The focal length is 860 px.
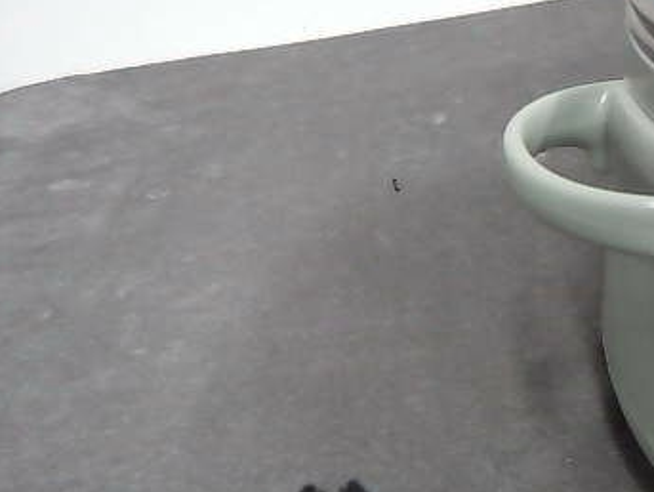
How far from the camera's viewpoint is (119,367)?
0.374 metres

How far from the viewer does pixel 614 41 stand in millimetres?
611

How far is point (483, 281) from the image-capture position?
1.251ft

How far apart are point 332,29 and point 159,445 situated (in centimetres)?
48.0

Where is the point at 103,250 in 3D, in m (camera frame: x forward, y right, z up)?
(0.471, -0.120, -0.003)

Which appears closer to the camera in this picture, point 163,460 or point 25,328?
point 163,460

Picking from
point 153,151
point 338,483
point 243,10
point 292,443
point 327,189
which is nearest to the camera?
point 338,483

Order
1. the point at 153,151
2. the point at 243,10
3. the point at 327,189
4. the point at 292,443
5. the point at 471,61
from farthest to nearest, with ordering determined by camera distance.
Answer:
the point at 243,10 → the point at 471,61 → the point at 153,151 → the point at 327,189 → the point at 292,443

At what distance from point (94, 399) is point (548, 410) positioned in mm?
182

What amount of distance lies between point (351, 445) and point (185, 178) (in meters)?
0.276

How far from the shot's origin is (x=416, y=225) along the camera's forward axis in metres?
0.434

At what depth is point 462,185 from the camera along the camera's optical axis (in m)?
0.463

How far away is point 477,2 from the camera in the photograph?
711mm

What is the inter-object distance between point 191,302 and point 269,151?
0.166m

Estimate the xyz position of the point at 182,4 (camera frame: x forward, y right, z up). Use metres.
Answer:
(0.722, -0.117, 0.195)

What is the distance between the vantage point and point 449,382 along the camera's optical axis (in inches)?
12.83

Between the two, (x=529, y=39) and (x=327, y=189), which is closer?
(x=327, y=189)

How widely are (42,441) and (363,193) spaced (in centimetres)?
21.8

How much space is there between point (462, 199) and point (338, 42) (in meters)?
0.314

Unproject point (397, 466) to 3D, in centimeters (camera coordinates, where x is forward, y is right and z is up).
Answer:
(29.3, 2.4, -7.6)

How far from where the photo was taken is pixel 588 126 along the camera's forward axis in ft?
0.731

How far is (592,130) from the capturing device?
0.733 ft

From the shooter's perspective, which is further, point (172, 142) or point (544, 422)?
point (172, 142)
